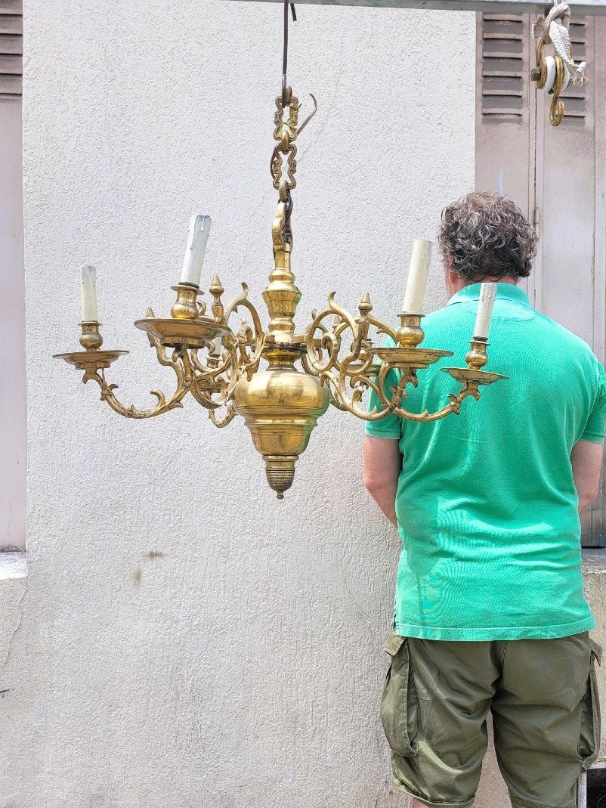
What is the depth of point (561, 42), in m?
1.136
